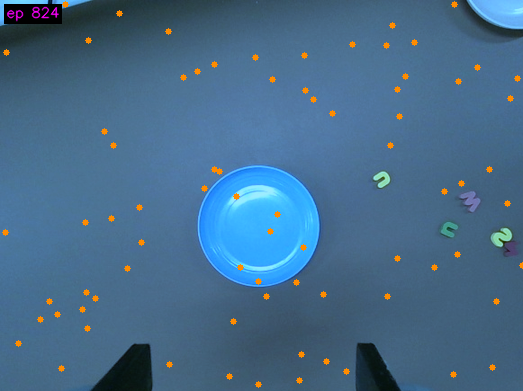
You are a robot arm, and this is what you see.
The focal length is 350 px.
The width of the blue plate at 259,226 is 19.9 cm.
